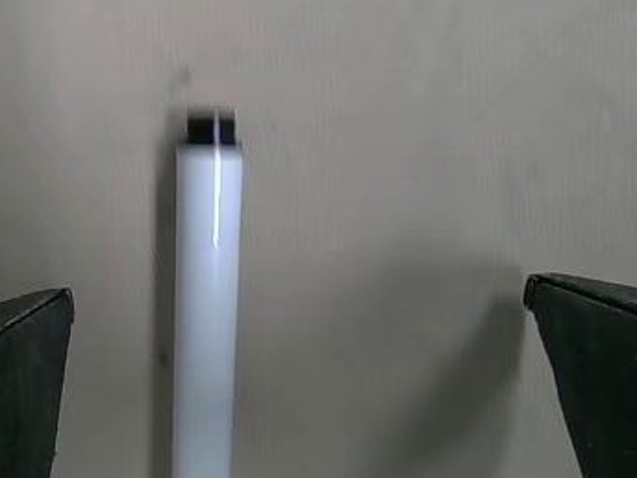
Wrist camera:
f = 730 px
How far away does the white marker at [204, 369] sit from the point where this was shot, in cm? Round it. Its depth is about 11 cm.
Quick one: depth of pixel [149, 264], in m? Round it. Its depth is about 0.11 m.
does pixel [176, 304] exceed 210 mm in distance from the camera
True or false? false
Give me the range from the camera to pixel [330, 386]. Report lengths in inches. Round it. The camera is 4 in from pixel [330, 386].
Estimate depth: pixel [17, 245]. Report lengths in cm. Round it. The depth is 11 cm.
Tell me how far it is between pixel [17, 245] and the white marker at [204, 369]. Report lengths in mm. approx 35 mm
